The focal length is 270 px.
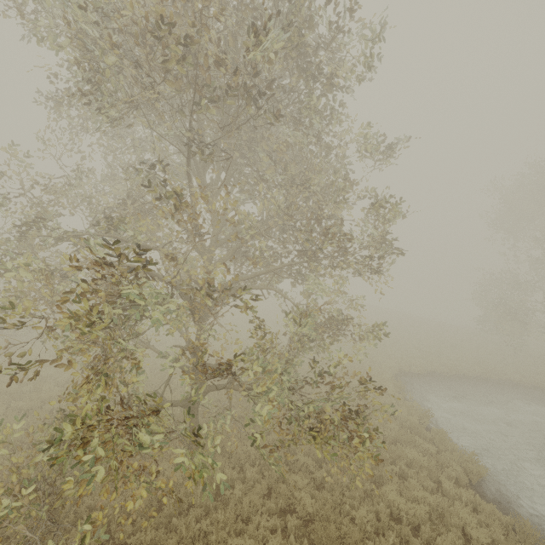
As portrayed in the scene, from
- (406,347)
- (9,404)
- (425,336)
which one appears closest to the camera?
(9,404)

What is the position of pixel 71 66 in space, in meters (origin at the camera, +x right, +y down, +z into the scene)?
(-4.94, -5.07, 6.71)

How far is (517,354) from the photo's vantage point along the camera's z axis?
918 inches

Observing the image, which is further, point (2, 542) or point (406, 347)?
point (406, 347)

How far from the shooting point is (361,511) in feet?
22.9

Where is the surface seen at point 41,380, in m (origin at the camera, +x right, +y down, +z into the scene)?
(-10.92, 5.09, 12.88)

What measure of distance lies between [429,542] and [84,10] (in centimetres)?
1291

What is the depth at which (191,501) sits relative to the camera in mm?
7309

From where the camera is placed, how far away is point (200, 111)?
5.00m

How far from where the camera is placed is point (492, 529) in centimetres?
709

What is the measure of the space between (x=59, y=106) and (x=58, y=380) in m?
11.5

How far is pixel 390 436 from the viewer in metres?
10.8

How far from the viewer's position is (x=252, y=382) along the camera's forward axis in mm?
5695

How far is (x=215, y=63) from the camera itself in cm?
453

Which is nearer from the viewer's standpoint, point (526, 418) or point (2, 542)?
point (2, 542)

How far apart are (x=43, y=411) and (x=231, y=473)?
7211 mm

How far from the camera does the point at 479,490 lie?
29.0ft

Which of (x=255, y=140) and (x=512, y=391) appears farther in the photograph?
(x=512, y=391)

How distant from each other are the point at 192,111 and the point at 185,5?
2.06 metres

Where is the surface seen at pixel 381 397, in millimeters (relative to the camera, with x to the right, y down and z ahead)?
(5606, 6391, 13961)

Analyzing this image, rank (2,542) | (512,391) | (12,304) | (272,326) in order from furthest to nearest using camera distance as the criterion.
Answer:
1. (272,326)
2. (512,391)
3. (2,542)
4. (12,304)

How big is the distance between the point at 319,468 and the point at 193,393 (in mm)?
6067
